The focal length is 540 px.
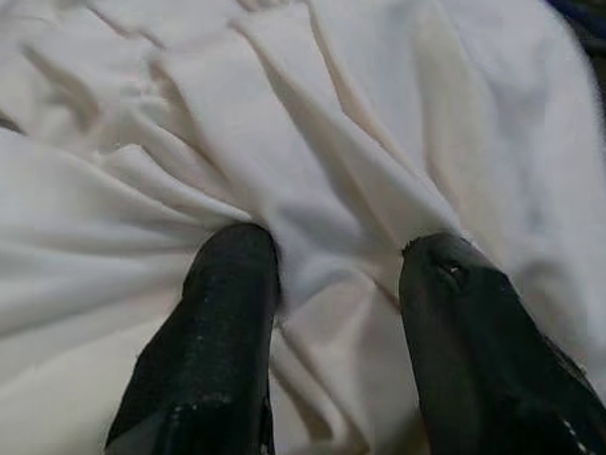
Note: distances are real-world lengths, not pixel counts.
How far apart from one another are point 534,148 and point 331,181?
4.9cm

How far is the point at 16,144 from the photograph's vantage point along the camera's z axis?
111 millimetres

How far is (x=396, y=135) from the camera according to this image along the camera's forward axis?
0.107 m

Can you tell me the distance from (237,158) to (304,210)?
0.016 m

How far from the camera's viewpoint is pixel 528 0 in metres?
0.143

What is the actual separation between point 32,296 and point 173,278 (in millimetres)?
26

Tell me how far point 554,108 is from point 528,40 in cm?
1.9

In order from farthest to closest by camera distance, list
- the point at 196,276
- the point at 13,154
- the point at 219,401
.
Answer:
1. the point at 13,154
2. the point at 196,276
3. the point at 219,401

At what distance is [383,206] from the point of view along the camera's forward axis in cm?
10.6

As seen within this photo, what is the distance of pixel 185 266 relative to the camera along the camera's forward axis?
0.341ft

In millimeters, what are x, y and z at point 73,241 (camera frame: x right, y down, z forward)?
(-45, 3, 104)

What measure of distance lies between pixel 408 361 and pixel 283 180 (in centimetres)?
4.1

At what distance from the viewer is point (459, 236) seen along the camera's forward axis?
10.2 centimetres

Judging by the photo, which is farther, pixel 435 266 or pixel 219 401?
pixel 435 266

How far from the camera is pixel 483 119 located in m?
0.109

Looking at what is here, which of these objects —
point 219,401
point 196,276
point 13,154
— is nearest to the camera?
point 219,401

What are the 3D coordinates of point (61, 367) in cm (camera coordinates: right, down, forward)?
(-4.4, 2.6, 9.7)

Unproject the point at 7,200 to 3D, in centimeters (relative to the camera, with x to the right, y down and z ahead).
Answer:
(-5.8, -0.5, 10.5)

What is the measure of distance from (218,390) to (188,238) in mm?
47

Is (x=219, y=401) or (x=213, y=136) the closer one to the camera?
(x=219, y=401)

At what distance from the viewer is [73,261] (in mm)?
103

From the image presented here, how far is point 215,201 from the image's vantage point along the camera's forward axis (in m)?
0.102
